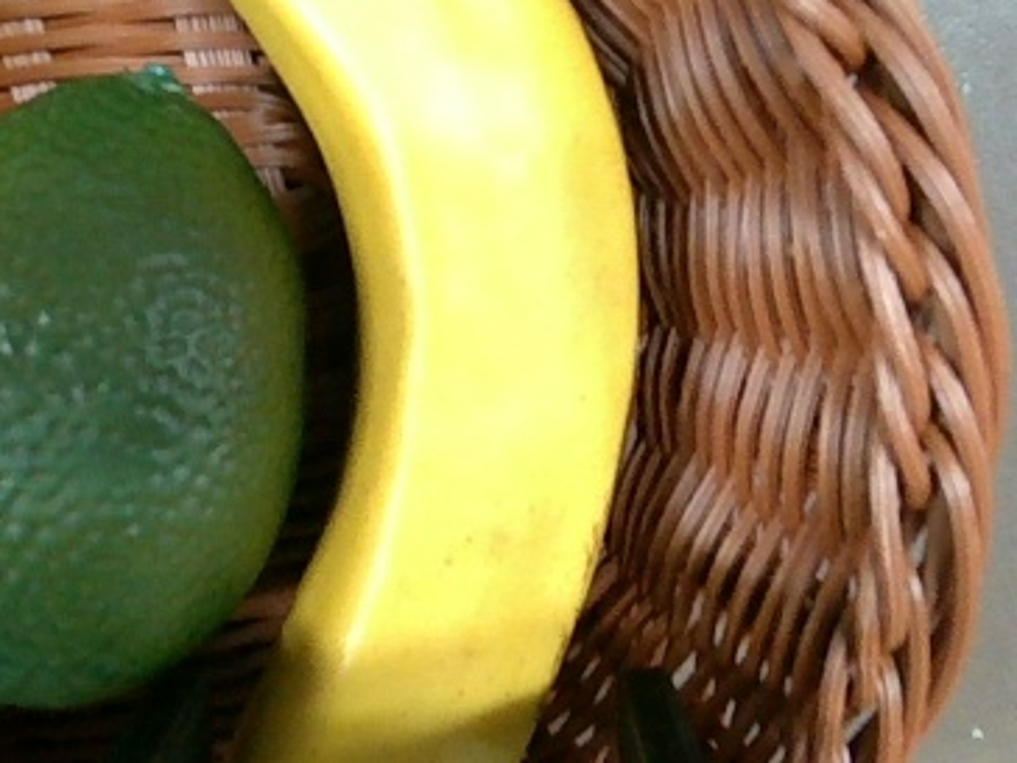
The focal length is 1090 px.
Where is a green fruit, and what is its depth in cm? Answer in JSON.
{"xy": [48, 395], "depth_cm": 12.2}
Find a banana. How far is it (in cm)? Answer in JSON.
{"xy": [456, 294], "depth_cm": 13.4}
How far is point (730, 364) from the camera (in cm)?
15.4
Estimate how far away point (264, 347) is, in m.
0.137
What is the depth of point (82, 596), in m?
0.124
